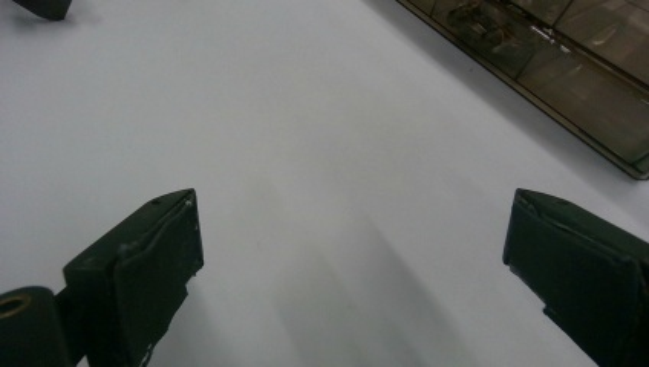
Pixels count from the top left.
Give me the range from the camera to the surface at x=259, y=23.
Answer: roughly 8.5 in
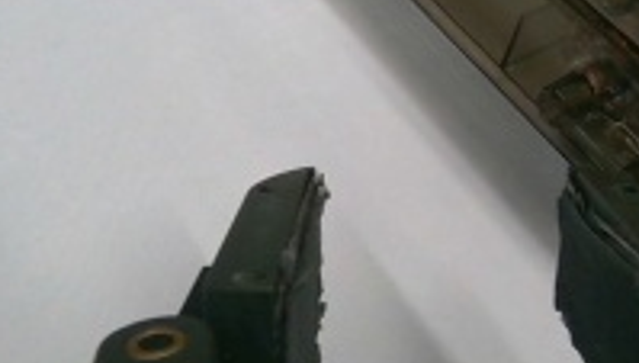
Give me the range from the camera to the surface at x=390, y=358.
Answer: roughly 5.5 in
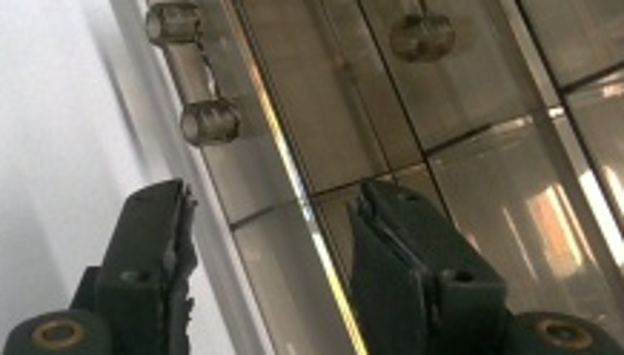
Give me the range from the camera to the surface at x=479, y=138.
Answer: roughly 5.7 in
